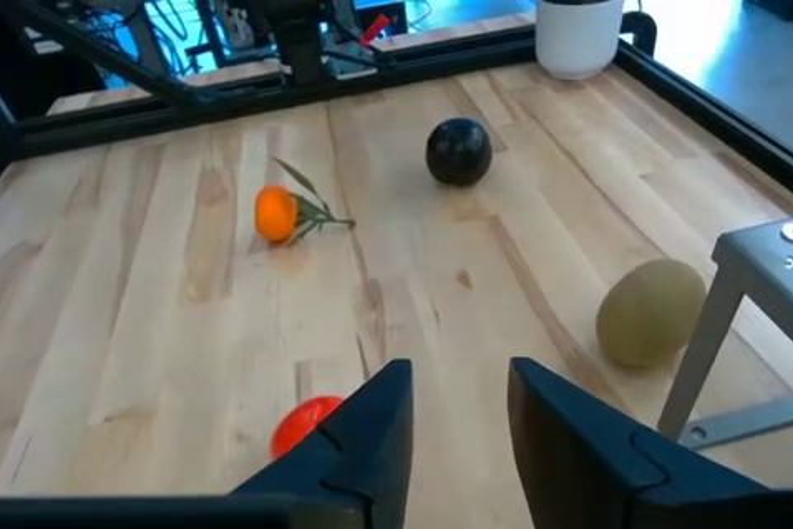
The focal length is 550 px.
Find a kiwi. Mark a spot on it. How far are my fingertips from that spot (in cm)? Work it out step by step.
Where the fingertips would meet: pixel (472, 387), depth ≈ 10.9 cm
Kiwi: pixel (652, 304), depth ≈ 30.0 cm
Ahead = object depth − fingertip depth = 30.0 − 10.9 = 19.1 cm
Right of the fingertips ≈ 11.9 cm
Down from the fingertips ≈ -1.3 cm
Total distance = √(ahead² + right² + down²) = √(19.1² + 11.9² + (-1.3)²) = 22.5 cm
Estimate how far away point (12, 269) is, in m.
0.465
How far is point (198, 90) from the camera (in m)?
0.643
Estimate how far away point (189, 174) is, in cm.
55.5
